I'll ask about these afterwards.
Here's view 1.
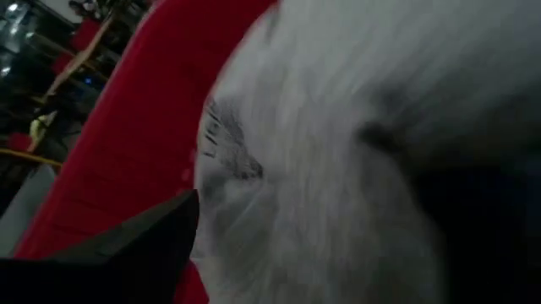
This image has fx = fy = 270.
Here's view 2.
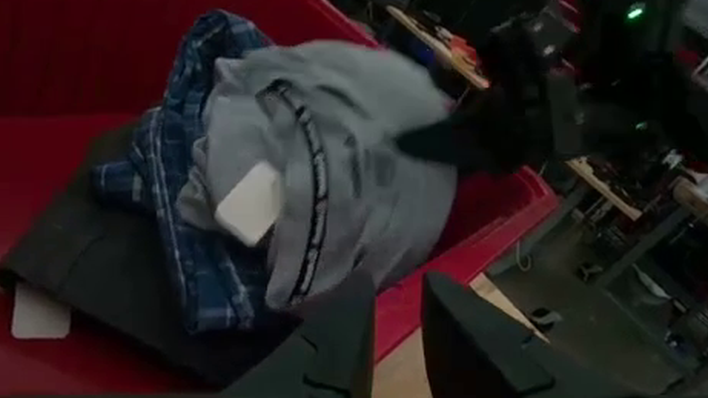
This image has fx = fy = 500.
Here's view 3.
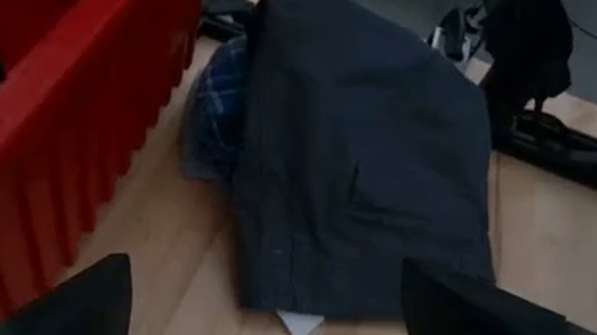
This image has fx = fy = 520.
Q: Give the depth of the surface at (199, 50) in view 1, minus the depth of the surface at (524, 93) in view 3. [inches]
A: -8 inches
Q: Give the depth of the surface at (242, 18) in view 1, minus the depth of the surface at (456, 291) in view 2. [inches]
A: 10 inches
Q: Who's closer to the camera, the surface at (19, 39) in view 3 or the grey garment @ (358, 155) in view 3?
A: the grey garment @ (358, 155) in view 3
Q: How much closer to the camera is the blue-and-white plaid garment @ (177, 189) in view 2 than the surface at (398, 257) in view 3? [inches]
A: 4 inches
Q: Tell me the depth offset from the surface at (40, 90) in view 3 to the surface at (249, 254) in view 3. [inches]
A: ~8 inches
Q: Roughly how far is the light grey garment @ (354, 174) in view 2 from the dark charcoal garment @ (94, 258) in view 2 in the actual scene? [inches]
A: ~7 inches
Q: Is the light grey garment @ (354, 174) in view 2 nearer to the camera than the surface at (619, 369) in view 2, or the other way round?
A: the light grey garment @ (354, 174) in view 2
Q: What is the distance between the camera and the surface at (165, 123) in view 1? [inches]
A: ~15 inches
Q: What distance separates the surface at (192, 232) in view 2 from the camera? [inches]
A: ~14 inches
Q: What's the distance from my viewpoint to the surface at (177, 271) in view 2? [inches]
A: ~13 inches
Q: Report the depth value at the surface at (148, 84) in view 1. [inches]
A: ~15 inches
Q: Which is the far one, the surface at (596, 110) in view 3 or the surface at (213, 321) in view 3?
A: the surface at (596, 110) in view 3
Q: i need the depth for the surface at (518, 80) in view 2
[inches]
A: ~13 inches
